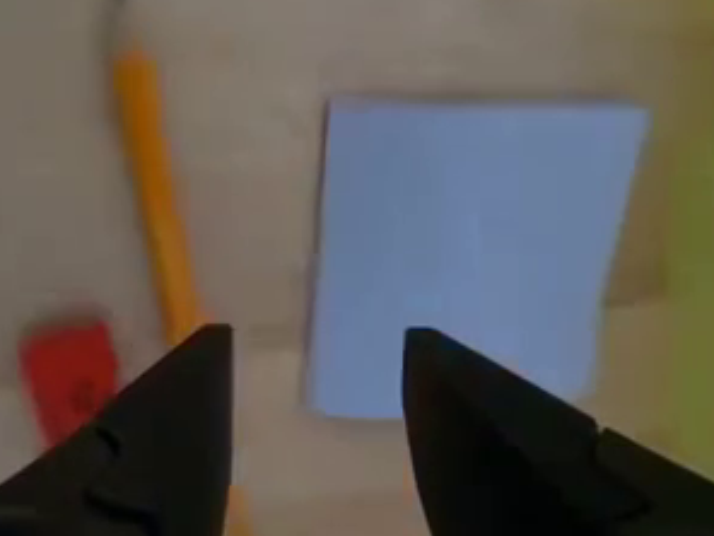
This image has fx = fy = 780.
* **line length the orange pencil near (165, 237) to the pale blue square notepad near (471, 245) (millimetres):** 74
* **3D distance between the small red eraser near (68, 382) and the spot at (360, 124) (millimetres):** 83
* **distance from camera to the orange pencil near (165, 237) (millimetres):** 160
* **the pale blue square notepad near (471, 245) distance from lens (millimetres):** 191
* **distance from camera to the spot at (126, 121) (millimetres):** 149
